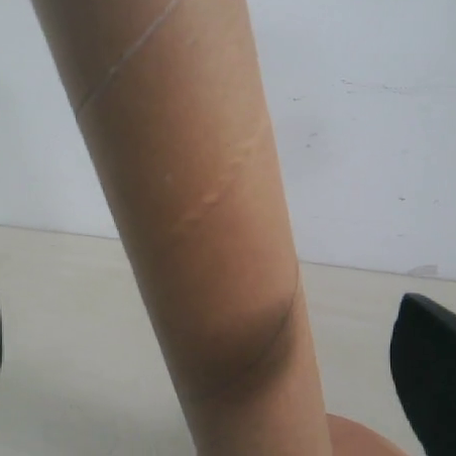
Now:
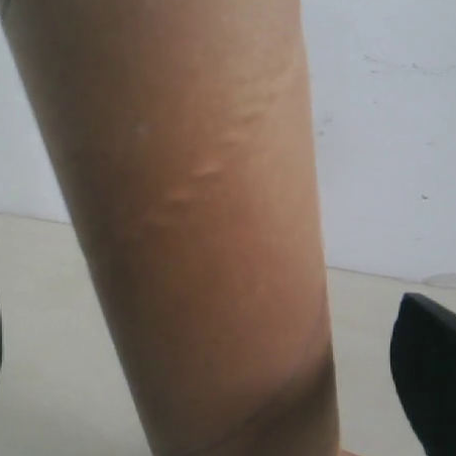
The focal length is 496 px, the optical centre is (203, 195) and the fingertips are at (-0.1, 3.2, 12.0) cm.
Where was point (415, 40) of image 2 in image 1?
[383, 65]
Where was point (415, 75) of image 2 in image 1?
[386, 94]
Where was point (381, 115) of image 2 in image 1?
[358, 128]
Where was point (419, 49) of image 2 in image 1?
[387, 72]
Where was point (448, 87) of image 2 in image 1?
[415, 103]
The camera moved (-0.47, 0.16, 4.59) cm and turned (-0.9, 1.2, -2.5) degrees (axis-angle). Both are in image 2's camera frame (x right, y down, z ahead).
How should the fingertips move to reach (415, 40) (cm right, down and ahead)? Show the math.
Match in image 1: (383, 65)
Lens distortion: small
Corrected for the turn = (383, 65) rotated by (0.9, -1.2, 2.5) degrees = (378, 65)
Disparity in x = 378 - 415 = -37 px
Pixels from centre = 378 - 203 = 175 px
Depth = (focal length · move right - pixels from centre · move ahead) / disparity = (496 · (-0.47) - 175 · 4.59) / (-37) = (-233.12 - 803.25) / (-37) = -1036.37 / (-37) = 28.0 cm
Right of the camera = (x - centre x) · depth / focal length = (415 - 203) · 28.0 / 496 = 12.0 cm
Down from the camera = (y - centre y) · depth / focal length = (40 - 195) · 28.0 / 496 = -8.8 cm
Offset = (right, down, depth) - fingertips = (12.0, -8.8, 28.0) - (-0.1, 3.2, 12.0) = (12.1, -12.0, 16.0) cm
Would the fingertips close on that exact spot? no
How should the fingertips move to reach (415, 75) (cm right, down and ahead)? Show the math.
Match in image 1: (386, 94)
Lens distortion: small
Corrected for the turn = (386, 94) rotated by (0.9, -1.2, 2.5) degrees = (379, 94)
Disparity in x = 379 - 415 = -36 px
Pixels from centre = 379 - 203 = 176 px
Depth = (focal length · move right - pixels from centre · move ahead) / disparity = (496 · (-0.47) - 176 · 4.59) / (-36) = (-233.12 - 807.84) / (-36) = -1040.96 / (-36) = 28.9 cm
Right of the camera ≈ 12.2 cm
Down from the camera ≈ -6.9 cm
Offset = (right, down, depth) - fingertips = (12.2, -6.9, 28.9) - (-0.1, 3.2, 12.0) = (12.3, -10.1, 16.9) cm
Would the fingertips close on that exact spot? no
